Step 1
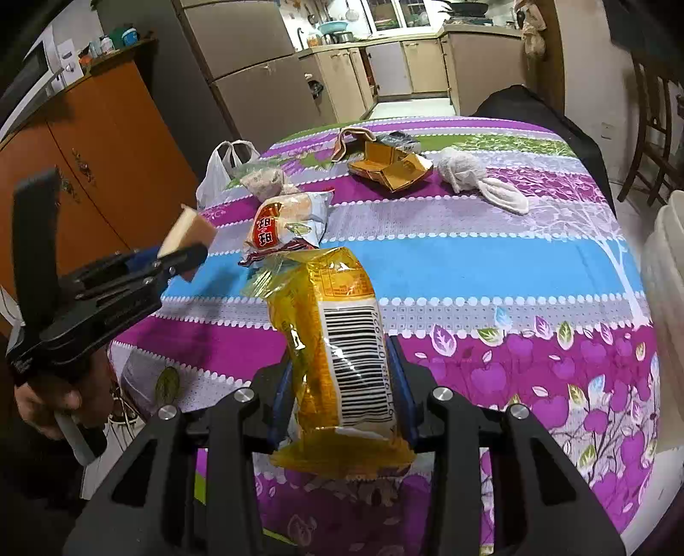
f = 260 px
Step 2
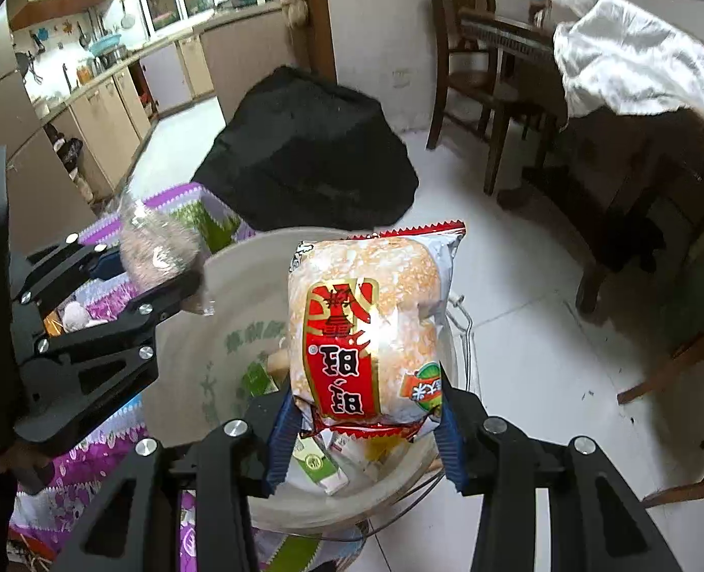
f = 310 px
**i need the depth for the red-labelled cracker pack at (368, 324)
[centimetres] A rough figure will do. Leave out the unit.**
9

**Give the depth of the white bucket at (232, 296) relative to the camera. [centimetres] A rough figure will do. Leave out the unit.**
30

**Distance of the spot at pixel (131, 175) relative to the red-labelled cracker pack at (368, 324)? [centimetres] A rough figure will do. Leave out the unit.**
243

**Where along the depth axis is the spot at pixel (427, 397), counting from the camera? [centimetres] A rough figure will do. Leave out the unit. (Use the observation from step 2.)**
9

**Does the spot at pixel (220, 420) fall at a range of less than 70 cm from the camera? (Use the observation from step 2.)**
yes

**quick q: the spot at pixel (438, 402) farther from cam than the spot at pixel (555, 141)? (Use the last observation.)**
no

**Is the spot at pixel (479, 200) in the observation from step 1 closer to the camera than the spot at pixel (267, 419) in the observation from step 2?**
no

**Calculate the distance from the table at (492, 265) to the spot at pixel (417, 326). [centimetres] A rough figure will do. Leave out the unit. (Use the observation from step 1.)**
8

